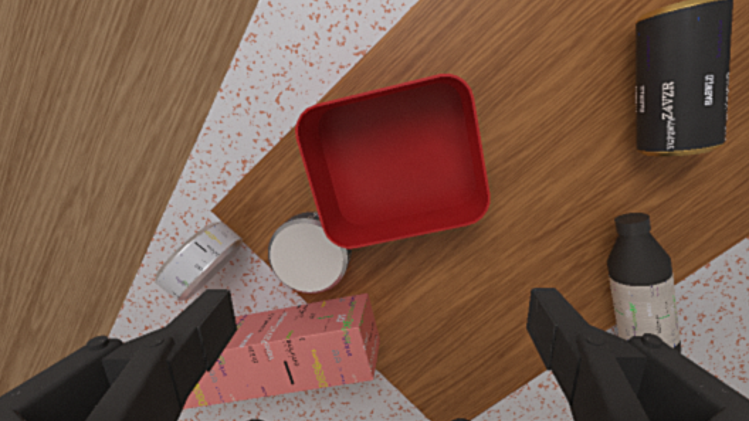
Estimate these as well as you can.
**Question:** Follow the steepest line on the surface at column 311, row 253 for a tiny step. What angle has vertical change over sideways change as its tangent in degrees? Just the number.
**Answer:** 0

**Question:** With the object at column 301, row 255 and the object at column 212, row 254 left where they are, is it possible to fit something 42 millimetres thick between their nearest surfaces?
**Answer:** no

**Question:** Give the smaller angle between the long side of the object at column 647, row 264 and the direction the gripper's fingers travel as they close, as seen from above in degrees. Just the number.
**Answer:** 74

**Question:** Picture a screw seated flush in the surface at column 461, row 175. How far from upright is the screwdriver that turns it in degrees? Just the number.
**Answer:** 0

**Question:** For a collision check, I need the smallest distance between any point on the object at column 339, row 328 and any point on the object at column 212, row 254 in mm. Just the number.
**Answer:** 53

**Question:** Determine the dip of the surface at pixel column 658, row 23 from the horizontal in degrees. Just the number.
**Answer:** 60

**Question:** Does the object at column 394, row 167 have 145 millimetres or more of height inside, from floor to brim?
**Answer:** no

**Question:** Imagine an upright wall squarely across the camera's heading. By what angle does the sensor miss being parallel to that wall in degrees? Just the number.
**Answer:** 74

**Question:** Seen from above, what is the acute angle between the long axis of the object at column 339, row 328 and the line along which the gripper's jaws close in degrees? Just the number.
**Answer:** 12

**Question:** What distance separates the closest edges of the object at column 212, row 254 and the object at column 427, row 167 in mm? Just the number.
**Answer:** 100

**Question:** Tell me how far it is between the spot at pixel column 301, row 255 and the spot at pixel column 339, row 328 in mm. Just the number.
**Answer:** 84

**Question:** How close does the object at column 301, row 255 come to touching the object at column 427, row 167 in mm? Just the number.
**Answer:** 5

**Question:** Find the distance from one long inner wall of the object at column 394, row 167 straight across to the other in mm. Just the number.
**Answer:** 127

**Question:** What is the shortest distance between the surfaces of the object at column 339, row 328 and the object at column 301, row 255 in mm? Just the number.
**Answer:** 25

